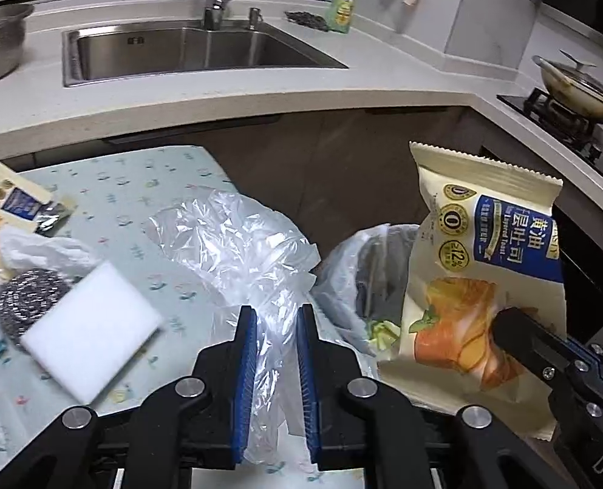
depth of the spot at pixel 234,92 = 0.53 metres
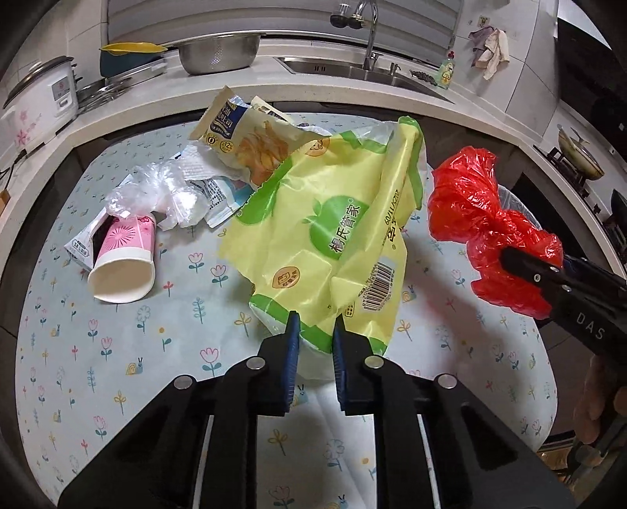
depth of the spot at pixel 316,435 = 0.14 metres
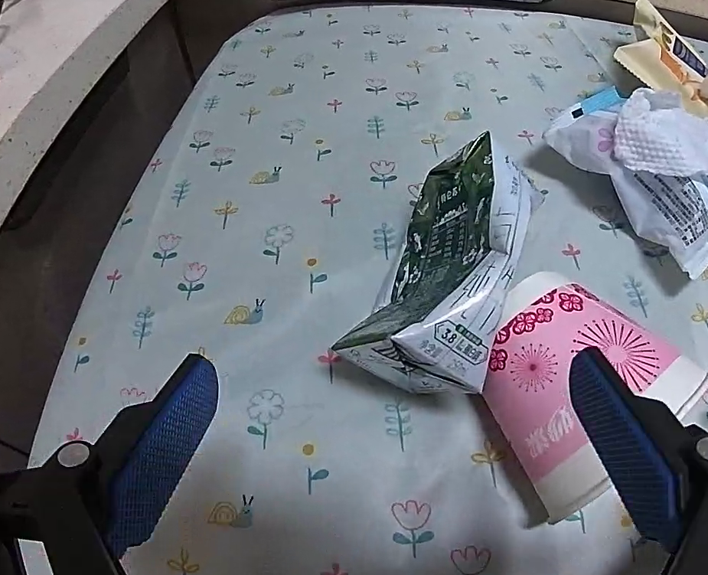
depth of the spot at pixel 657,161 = 0.20 metres
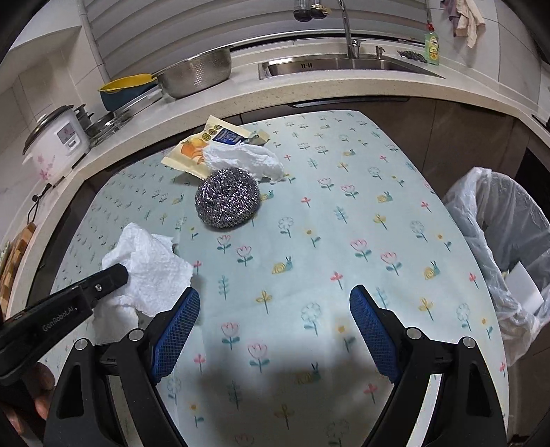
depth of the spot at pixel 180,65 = 0.44 metres
